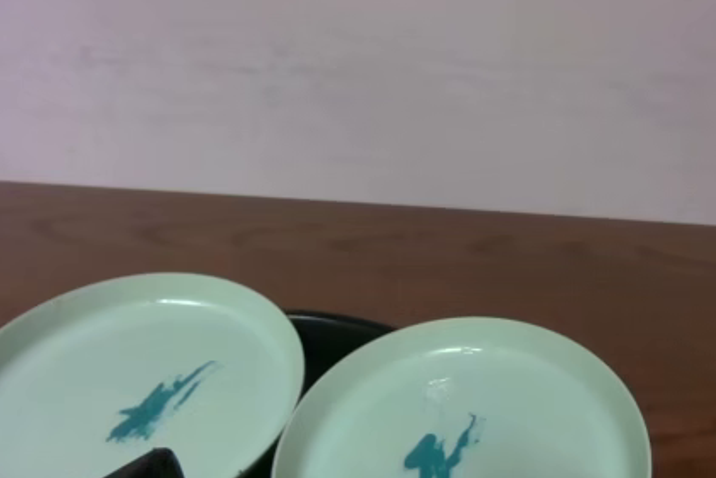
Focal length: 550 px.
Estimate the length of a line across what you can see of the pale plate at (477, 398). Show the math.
Real size ≈ 18.0 cm
Edges: (278, 455), (648, 455)
Size in the image = 648 - 278 = 370 px
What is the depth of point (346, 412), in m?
0.311
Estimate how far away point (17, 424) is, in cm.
29.1
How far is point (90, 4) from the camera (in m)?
0.538
